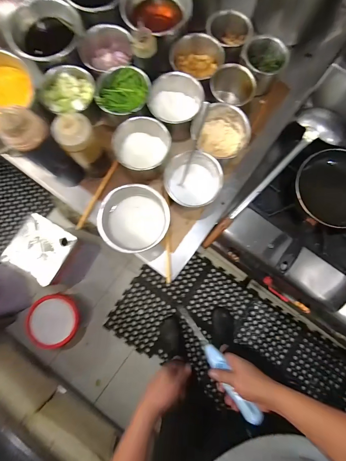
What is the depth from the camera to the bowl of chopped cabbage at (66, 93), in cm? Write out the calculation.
Edges: (38, 90), (95, 90)
Actual size across the line of sight ~ 12.4 cm
Size in pixels = 95 - 38 = 57 px
Focal length ~ 240 px
Depth = focal length * actual size / size in pixels = 240 * 12.4 / 57 = 52.2 cm
